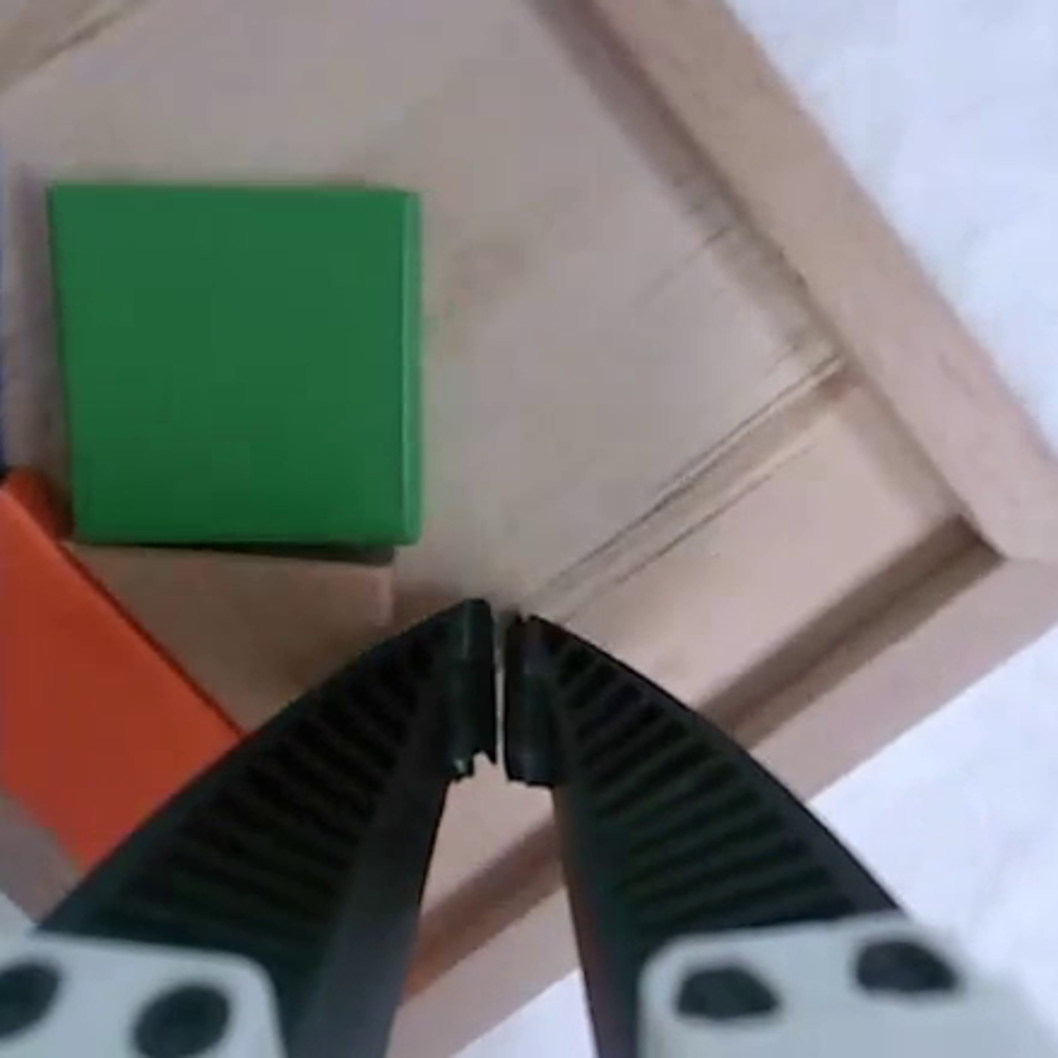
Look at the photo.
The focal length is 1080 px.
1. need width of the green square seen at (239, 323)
The green square seen at (239, 323): about 4 cm.
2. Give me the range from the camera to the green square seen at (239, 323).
Maybe 11 cm.
